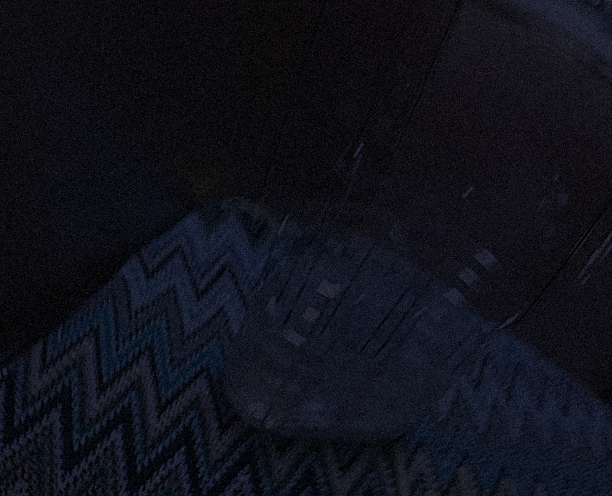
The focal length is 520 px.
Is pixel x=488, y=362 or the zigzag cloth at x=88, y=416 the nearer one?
The zigzag cloth at x=88, y=416.

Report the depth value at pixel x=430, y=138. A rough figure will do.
1089 mm.

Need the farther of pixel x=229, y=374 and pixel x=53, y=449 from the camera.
Pixel x=229, y=374.

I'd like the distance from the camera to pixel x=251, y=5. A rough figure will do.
374 mm.

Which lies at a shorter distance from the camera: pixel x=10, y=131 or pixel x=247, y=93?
Pixel x=10, y=131.

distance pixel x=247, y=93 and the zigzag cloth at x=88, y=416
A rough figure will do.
309 mm.

